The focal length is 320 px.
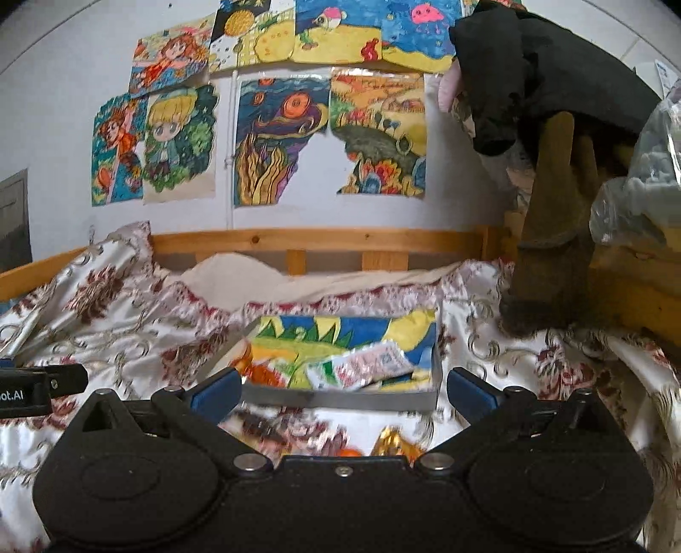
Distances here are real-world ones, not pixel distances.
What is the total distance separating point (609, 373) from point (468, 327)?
10.25 inches

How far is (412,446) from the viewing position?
0.300 metres

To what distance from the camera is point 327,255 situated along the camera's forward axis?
77.1 cm

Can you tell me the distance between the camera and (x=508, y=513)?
0.038m

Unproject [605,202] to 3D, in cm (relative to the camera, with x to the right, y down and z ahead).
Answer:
(28.8, -10.1, 25.5)

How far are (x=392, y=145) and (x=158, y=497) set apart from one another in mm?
835

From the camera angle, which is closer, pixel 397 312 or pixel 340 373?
pixel 340 373

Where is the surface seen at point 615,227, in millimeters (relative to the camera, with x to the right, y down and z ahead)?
(299, -73, 251)

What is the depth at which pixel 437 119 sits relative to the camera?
0.722 metres

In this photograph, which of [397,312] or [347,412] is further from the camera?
[397,312]

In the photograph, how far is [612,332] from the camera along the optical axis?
0.321 meters

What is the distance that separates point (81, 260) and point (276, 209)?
50.0 centimetres

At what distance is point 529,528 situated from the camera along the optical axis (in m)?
0.033

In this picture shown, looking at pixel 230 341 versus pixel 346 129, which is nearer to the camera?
pixel 230 341

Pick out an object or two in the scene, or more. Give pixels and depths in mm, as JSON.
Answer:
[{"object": "bed", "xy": [106, 323], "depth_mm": 494}, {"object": "orange wrapper", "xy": [259, 374], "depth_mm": 413}, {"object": "wooden rail", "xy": [323, 240], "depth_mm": 759}, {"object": "shallow grey-walled tray", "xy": [340, 400], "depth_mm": 371}, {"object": "white-and-pink packet", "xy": [370, 366], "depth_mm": 462}]

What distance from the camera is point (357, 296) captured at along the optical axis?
0.670 metres

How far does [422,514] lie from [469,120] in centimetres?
72.9

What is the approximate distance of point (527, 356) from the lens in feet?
1.317
